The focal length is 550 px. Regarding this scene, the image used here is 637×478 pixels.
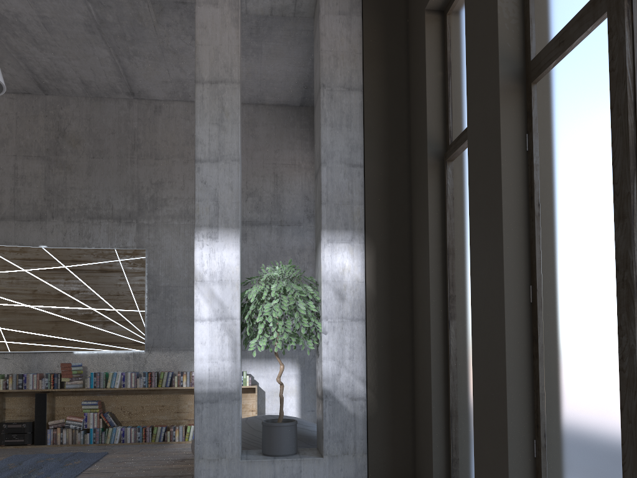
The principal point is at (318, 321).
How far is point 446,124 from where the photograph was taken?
4657 millimetres

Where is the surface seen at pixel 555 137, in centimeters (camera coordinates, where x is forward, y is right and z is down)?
(305, 132, -103)

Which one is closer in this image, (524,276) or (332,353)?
(524,276)

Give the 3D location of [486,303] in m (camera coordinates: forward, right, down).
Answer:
(3.48, 1.07, -0.11)

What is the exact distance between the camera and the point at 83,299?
798cm

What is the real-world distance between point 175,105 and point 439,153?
5.20 meters

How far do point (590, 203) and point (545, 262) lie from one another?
0.49 metres

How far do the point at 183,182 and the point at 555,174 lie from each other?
6.35m

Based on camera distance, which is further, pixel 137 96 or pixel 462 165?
pixel 137 96

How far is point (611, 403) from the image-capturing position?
8.45ft

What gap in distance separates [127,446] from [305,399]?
262 centimetres

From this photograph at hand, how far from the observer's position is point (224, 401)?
485 cm

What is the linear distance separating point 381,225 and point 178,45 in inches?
151

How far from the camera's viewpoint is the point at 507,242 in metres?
3.25

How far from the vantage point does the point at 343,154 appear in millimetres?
5082

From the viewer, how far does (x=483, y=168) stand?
138 inches

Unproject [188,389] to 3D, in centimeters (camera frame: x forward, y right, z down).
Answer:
(813, -193, 101)

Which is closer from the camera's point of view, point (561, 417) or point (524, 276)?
point (561, 417)

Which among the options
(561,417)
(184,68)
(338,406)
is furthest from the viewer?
(184,68)

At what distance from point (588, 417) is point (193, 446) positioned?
14.5 ft

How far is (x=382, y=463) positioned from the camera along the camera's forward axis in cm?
499

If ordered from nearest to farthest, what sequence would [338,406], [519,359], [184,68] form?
[519,359] < [338,406] < [184,68]

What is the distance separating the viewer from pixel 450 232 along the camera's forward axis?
4572 millimetres
